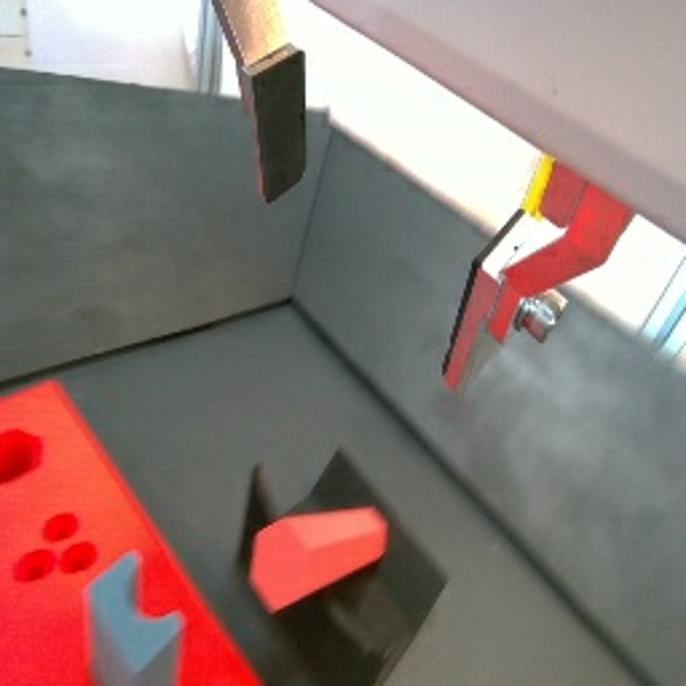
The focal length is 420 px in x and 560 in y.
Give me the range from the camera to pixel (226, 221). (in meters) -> 0.506 m.
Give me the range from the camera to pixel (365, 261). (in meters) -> 0.550 m.
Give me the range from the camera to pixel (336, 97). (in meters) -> 0.737 m.
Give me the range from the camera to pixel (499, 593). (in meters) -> 0.365 m.
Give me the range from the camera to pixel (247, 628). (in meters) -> 0.287 m.
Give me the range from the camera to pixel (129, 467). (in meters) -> 0.340 m.
